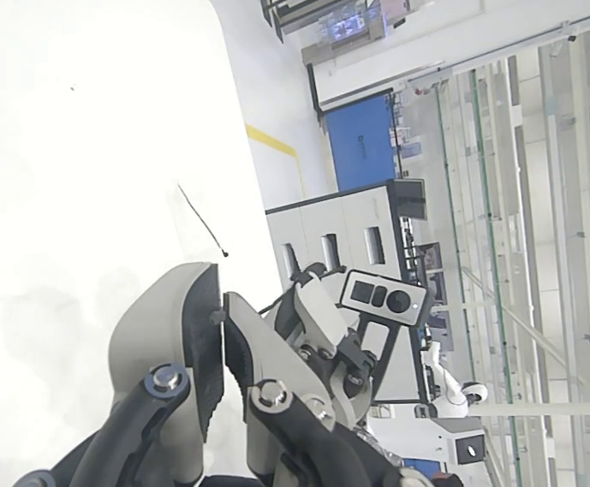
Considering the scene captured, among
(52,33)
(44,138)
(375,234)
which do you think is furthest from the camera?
(375,234)

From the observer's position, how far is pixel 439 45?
12.548ft

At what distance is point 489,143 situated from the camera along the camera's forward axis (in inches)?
193.65

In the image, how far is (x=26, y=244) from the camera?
0.214 m

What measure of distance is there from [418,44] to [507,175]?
191.3cm

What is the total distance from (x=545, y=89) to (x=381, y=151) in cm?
172.7

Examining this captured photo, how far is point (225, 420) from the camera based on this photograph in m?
0.406

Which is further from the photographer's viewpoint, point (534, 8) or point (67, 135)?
point (534, 8)

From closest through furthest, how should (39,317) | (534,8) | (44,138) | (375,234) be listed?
1. (39,317)
2. (44,138)
3. (375,234)
4. (534,8)

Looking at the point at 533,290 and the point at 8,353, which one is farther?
the point at 533,290

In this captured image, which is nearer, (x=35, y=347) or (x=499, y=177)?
(x=35, y=347)

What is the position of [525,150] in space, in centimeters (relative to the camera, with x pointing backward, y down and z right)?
(-481.5, -95.3, 239.4)

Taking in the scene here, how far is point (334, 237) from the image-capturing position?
1.179m

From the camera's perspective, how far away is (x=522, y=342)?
506.1cm

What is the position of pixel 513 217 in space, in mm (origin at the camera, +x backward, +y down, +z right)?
(-4951, -244, 2398)

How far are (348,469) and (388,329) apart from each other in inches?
10.26

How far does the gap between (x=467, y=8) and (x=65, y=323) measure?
4.249 meters

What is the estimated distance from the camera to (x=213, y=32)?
616mm

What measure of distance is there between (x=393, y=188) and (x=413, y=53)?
3.212m

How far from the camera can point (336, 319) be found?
0.225m

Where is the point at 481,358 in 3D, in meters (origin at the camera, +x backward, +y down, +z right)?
(-5.147, 1.462, 2.275)

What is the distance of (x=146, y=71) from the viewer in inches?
15.86

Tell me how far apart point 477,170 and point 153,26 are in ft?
16.585
